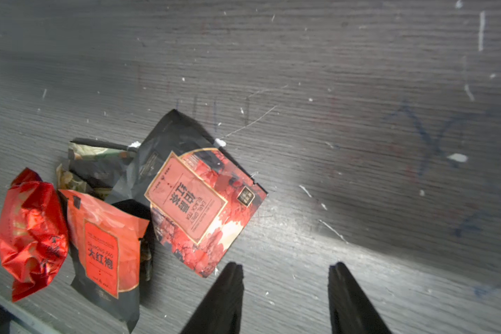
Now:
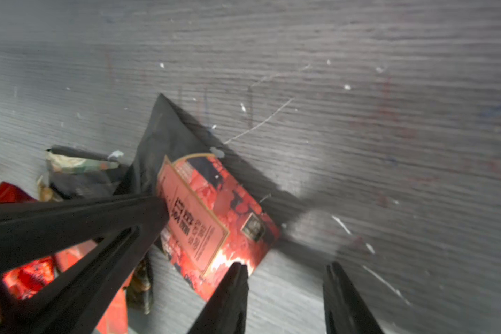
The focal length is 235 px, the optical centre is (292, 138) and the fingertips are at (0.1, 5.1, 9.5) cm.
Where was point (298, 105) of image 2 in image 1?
[279, 110]
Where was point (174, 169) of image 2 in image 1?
[179, 161]
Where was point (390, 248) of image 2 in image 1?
[336, 205]
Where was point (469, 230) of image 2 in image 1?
[380, 189]
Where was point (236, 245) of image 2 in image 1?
[231, 211]
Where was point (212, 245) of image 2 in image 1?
[210, 215]
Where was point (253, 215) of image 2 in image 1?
[246, 187]
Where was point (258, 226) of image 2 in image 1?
[249, 194]
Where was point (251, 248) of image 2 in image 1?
[242, 211]
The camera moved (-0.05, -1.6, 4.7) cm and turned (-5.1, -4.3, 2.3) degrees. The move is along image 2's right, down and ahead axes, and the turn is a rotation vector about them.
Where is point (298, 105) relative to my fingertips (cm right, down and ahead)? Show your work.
Match in image 1: (279, 110)
Lens distortion: small
Without the rotation = (279, 110) rotated by (5.1, 4.3, -2.3) degrees = (295, 89)
Parallax in y = 89 - 105 = -16 px
Pixels from centre = 89 - 138 = -49 px
Depth = (focal length * move down - pixels from centre * move ahead) / parallax = (235 * (-1.6) - (-49) * 4.7) / (-16) = (-376 - (-230.3)) / (-16) = -145.7 / (-16) = 9.1 cm
Right of the camera = (x - centre x) * depth / focal length = (298 - 292) * 9.1 / 235 = 0.2 cm
Down from the camera = (y - centre y) * depth / focal length = (105 - 138) * 9.1 / 235 = -1.3 cm
Offset = (right, down, depth) - fingertips = (0.2, -1.3, 9.1) - (0.1, 5.1, 9.5) = (0.1, -6.4, -0.4) cm
Is that point where the fingertips would close? no
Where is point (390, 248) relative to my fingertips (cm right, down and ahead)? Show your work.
Match in image 1: (336, 205)
Lens distortion: small
Without the rotation = (336, 205) rotated by (5.1, 4.3, -2.3) degrees = (356, 182)
Parallax in y = 182 - 248 = -66 px
Pixels from centre = 182 - 138 = 44 px
Depth = (focal length * move down - pixels from centre * move ahead) / parallax = (235 * (-1.6) - 44 * 4.7) / (-66) = (-376 - 206.8) / (-66) = -582.8 / (-66) = 8.8 cm
Right of the camera: about 3.7 cm
Down from the camera: about 3.9 cm
Offset = (right, down, depth) - fingertips = (3.7, 3.9, 8.8) - (0.1, 5.1, 9.5) = (3.6, -1.2, -0.7) cm
Is that point where the fingertips would close? maybe
